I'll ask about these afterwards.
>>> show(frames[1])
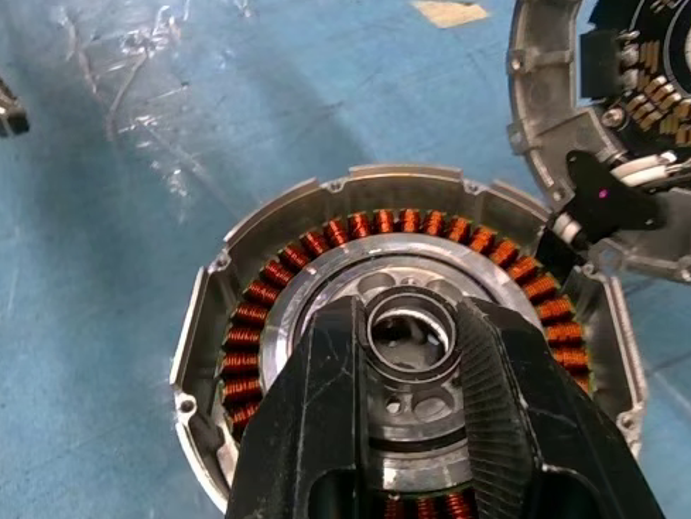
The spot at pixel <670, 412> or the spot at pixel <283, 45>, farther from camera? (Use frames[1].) Looks like the spot at pixel <283, 45>.
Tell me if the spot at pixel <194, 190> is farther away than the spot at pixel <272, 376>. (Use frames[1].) yep
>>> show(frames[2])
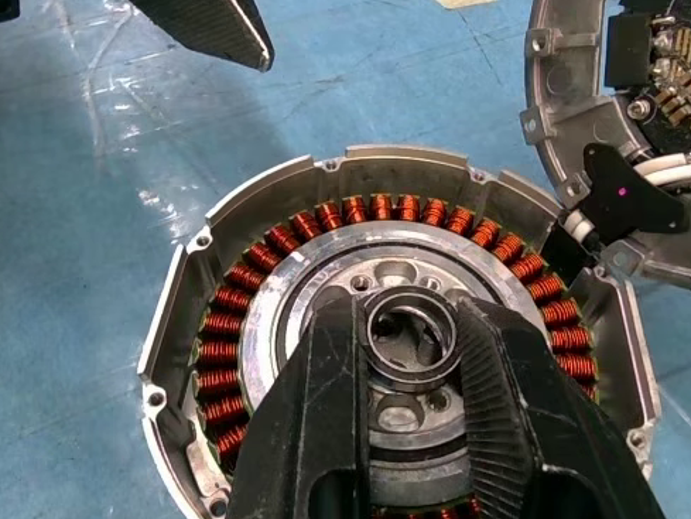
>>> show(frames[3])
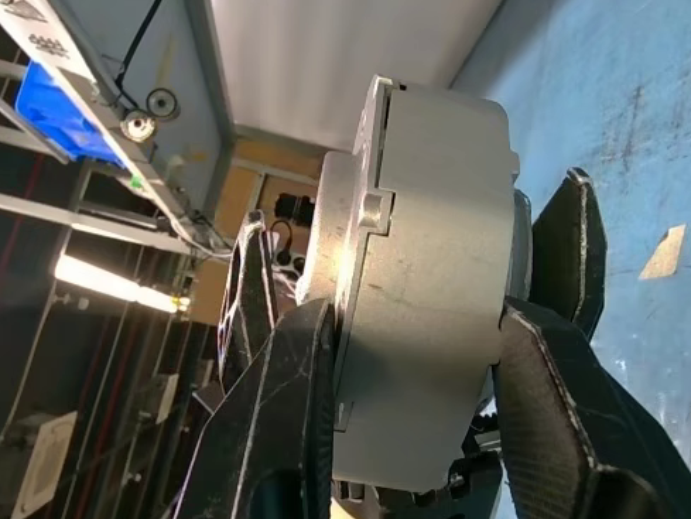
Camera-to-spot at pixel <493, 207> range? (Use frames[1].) The spot at pixel <493, 207> sits about 130 millimeters away.
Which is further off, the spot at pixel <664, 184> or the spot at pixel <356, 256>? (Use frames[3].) I'd go with the spot at pixel <664, 184>.
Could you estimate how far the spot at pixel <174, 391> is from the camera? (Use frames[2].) The spot at pixel <174, 391> sits about 102 millimeters away.
